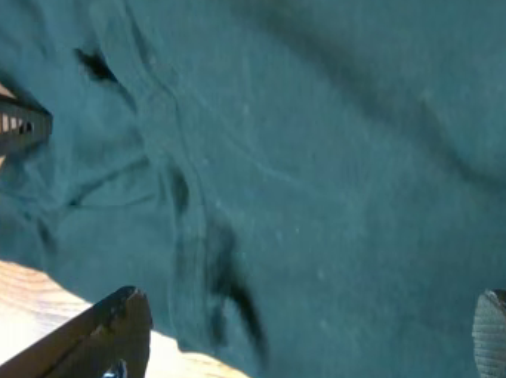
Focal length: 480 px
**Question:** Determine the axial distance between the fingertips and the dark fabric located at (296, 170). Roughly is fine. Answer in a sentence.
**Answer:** The dark fabric located at (296, 170) lies ahead of the gripper tips, along the gripper axis, by 13 cm.

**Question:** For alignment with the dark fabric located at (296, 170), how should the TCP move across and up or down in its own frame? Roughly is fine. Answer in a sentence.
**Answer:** Aligning the claw with the dark fabric located at (296, 170) in the gripper's frame takes 1 cm to the left and 4 cm down.

